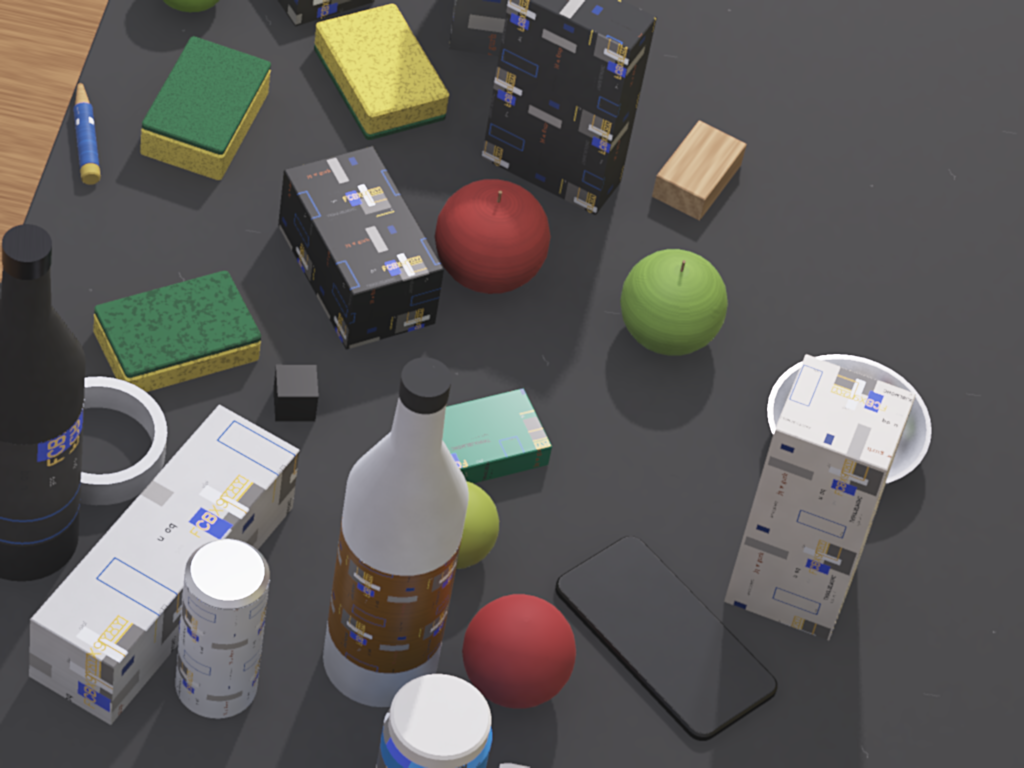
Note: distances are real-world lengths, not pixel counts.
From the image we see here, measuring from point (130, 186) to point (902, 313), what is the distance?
571mm

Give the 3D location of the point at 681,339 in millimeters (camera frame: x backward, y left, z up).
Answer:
(-2445, -119, 31)

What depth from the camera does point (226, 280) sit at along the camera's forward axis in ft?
8.021

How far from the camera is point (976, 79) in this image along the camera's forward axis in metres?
2.697

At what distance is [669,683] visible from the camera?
230.1 cm

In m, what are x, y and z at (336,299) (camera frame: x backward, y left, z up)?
(-2.442, 0.123, 0.059)

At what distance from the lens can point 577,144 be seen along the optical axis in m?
2.518

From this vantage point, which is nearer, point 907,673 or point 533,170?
point 907,673

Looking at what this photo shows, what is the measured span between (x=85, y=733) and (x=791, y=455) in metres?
0.487

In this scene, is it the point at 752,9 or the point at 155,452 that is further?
the point at 752,9

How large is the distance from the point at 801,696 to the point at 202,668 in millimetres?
407

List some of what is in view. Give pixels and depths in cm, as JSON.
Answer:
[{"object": "jar", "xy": [436, 726], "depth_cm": 214.0}]

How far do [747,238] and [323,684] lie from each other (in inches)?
20.25

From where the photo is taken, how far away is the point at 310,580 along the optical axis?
232.8 centimetres

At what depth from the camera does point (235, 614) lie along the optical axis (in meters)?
2.155

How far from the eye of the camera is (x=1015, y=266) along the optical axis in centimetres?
258.1

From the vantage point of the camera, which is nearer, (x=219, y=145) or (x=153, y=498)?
(x=153, y=498)

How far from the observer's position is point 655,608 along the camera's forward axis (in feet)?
7.670
